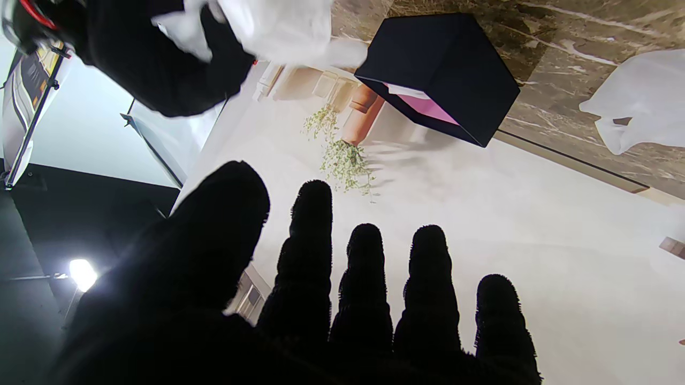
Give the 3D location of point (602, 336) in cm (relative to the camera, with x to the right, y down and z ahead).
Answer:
(38.9, 21.2, 43.8)

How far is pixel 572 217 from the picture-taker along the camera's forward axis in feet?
1.609

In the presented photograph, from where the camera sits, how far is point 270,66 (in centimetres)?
101.3

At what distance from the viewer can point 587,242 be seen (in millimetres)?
474

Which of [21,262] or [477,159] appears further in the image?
[21,262]

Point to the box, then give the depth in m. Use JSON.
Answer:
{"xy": [444, 74], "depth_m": 0.258}

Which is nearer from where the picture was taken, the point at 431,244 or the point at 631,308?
the point at 431,244

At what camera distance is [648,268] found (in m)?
0.426

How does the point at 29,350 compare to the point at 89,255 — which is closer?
the point at 29,350

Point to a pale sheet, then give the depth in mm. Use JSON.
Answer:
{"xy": [639, 107], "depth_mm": 204}

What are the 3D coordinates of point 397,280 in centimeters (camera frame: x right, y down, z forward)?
(11.3, 18.3, 64.3)

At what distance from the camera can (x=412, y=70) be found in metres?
0.271

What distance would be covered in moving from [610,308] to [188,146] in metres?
2.010

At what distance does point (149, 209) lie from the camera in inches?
112.52

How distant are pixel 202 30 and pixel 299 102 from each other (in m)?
0.744

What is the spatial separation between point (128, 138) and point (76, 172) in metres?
0.643

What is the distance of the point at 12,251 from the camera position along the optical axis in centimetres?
202.2

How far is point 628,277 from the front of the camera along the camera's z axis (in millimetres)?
436

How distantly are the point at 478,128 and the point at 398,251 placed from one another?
395 mm
